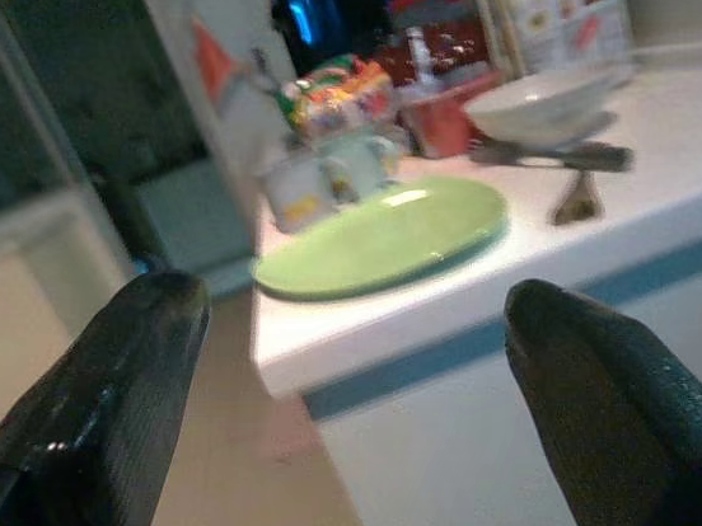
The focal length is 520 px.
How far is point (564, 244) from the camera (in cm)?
36.0
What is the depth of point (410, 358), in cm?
37.9
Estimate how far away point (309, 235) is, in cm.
54.5
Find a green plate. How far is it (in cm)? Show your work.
Pixel: (422, 226)
Edge pixels: (256, 280), (504, 200)
Span in pixels = sqrt((504 - 256)^2 + (280 - 200)^2) = 261 px
True span ≈ 22.5 cm
Depth = focal length * true span / span in pixels = 520 * 22.5 / 261 = 44.8 cm
